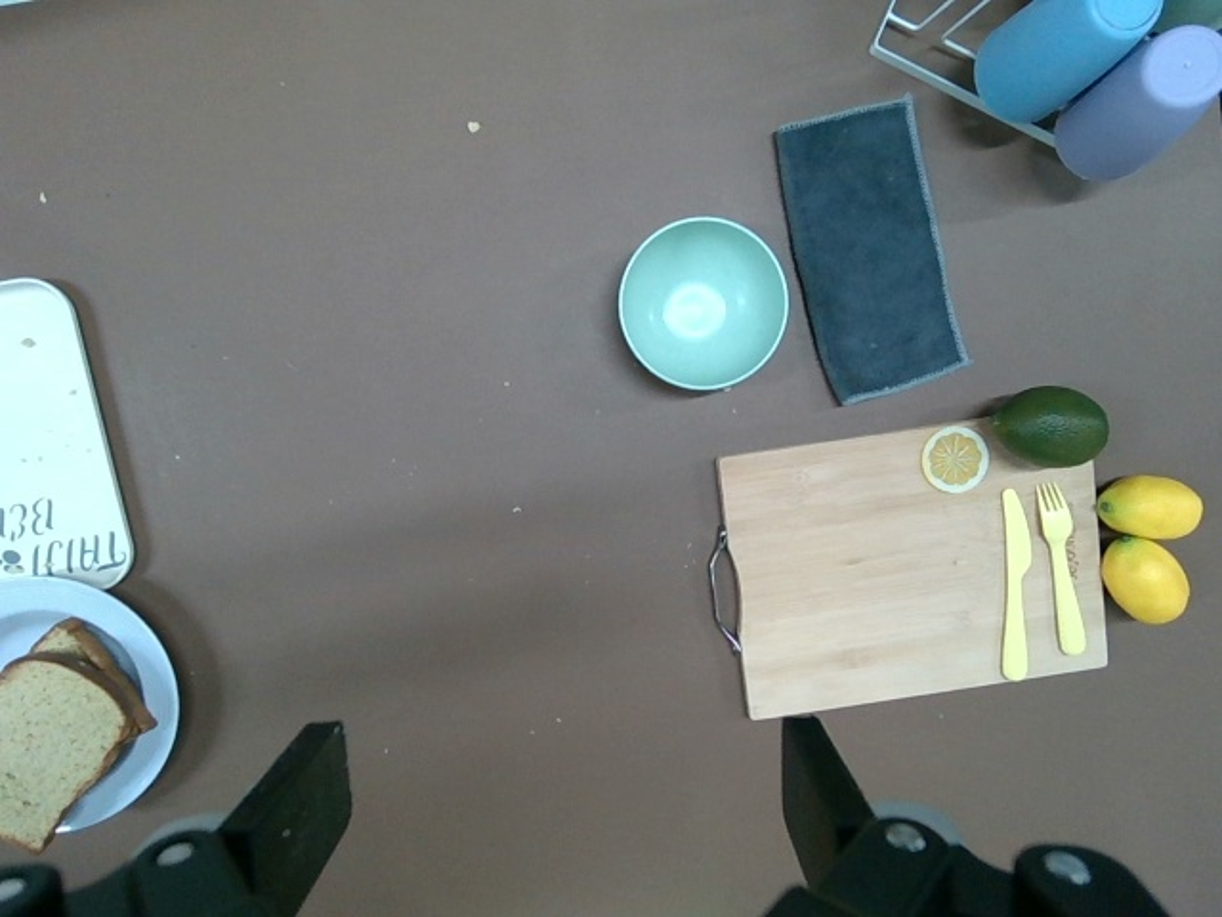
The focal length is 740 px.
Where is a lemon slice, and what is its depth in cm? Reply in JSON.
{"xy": [957, 453], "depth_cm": 63.5}
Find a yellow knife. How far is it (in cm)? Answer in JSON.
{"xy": [1012, 511], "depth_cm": 64.3}
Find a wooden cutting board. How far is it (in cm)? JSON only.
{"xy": [871, 572], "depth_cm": 64.6}
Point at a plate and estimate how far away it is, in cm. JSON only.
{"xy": [31, 602], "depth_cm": 61.2}
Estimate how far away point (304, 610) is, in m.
0.645
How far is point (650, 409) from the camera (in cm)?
63.8
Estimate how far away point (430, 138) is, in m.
0.612
